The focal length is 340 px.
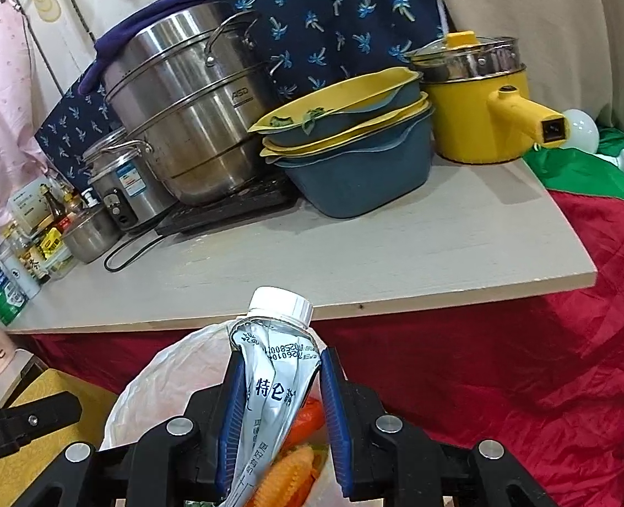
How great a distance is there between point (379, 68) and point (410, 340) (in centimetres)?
51.6

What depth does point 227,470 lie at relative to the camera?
6.6cm

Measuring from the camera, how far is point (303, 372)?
0.118 m

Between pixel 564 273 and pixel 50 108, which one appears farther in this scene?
pixel 50 108

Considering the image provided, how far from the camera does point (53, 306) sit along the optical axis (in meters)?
0.664

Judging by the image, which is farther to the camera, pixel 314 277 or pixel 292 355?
pixel 314 277

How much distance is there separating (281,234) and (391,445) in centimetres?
40.5

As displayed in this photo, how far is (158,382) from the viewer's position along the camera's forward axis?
12.88 inches

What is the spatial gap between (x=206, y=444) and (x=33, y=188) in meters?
1.453

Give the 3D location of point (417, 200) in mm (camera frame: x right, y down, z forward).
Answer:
(130, -66, 404)

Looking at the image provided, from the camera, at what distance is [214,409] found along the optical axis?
8.2 cm

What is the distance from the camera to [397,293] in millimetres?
283

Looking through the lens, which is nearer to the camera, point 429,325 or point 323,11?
point 429,325

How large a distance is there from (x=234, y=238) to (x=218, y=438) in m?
0.457

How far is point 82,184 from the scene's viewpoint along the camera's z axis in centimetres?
112.7

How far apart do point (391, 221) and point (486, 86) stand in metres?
0.215

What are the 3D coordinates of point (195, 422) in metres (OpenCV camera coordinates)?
(-0.028, 0.041, 0.073)

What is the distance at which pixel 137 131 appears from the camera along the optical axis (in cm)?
47.7

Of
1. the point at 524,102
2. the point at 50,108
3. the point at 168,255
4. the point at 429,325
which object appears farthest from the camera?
the point at 50,108

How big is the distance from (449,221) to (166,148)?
0.422m

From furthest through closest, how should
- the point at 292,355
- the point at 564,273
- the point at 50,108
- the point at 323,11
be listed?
the point at 50,108, the point at 323,11, the point at 564,273, the point at 292,355

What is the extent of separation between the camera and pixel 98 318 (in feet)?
1.584

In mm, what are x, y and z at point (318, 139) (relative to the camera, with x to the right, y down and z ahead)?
(8, -120, 345)
